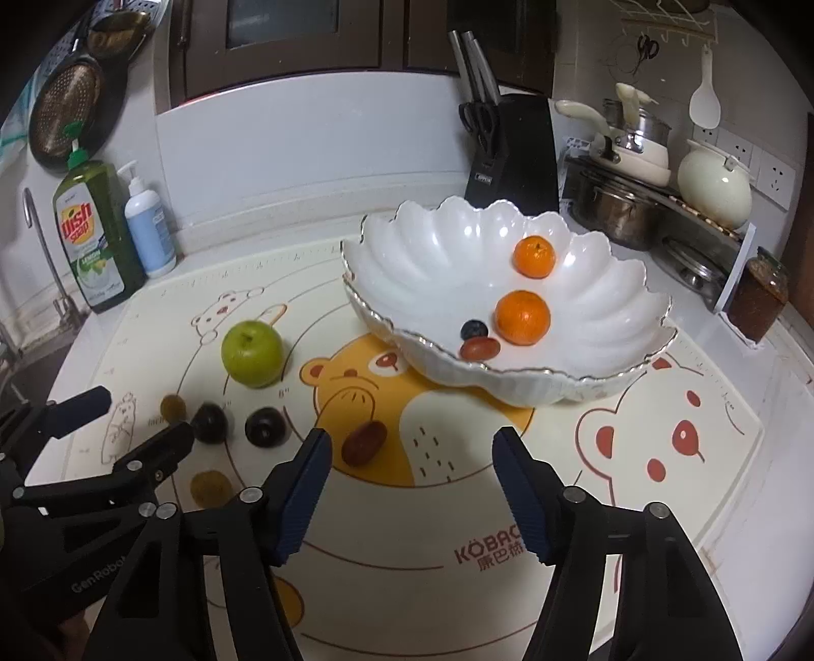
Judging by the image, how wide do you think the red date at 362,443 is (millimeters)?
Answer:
Roughly 20mm
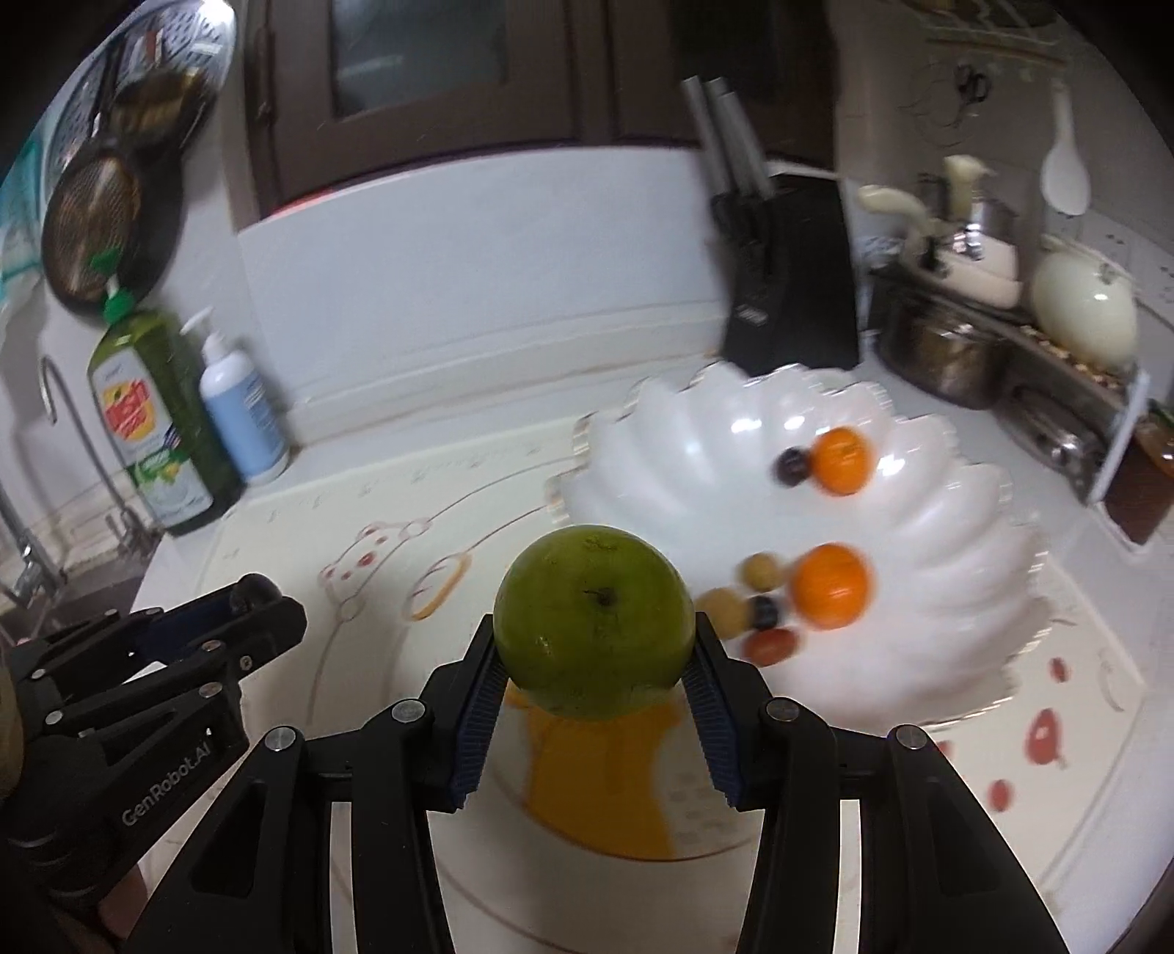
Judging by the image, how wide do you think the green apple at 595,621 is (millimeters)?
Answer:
Roughly 45mm
